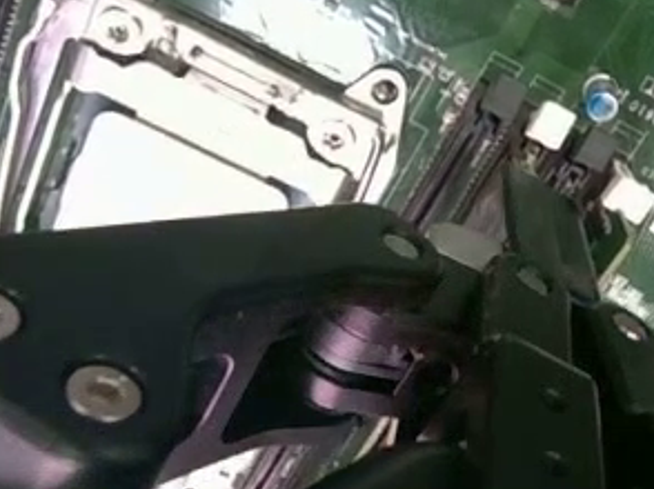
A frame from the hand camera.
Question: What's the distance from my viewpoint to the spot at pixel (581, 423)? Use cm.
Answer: 9.2 cm

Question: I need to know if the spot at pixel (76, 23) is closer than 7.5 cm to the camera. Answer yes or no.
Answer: No

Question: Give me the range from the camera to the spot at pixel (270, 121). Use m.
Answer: 0.185 m

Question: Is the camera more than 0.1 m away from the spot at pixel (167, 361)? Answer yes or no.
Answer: No

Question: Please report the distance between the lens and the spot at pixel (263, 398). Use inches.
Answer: 4.3 in

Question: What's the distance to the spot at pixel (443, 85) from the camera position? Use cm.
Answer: 18.1 cm

